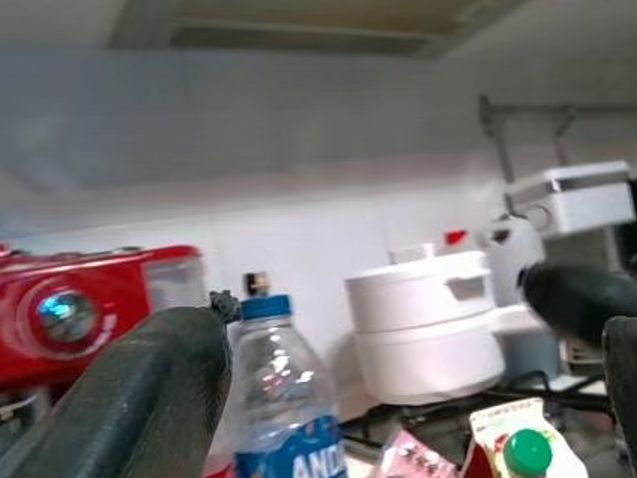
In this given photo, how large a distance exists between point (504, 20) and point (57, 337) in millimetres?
745

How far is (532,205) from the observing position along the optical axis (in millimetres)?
962

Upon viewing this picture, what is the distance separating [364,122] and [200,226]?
0.974ft

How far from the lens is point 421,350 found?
69.6 cm

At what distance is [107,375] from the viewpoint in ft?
0.231

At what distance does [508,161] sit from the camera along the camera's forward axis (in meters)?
1.041

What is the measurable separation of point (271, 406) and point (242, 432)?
0.021 metres

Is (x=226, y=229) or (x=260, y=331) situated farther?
(x=226, y=229)

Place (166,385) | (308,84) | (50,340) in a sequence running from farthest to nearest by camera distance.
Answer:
(308,84) > (50,340) > (166,385)

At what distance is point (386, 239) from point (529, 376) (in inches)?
11.30

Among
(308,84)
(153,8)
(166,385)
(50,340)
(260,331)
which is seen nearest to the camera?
(166,385)

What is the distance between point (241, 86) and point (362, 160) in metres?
0.204

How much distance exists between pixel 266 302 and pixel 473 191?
749 mm

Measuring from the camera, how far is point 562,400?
71.0 cm

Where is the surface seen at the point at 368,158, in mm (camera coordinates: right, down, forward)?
(77, -120, 936)

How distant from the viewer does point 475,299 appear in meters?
0.712

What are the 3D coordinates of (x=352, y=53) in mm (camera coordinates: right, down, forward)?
(52, -278, 940)

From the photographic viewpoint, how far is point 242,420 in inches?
12.21

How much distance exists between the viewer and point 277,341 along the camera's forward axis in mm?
318

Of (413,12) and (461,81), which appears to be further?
(461,81)

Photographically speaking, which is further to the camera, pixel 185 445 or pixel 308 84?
pixel 308 84

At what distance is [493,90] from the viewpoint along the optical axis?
3.486ft

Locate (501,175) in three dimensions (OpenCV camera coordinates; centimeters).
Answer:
(31.3, -10.9, 104.1)
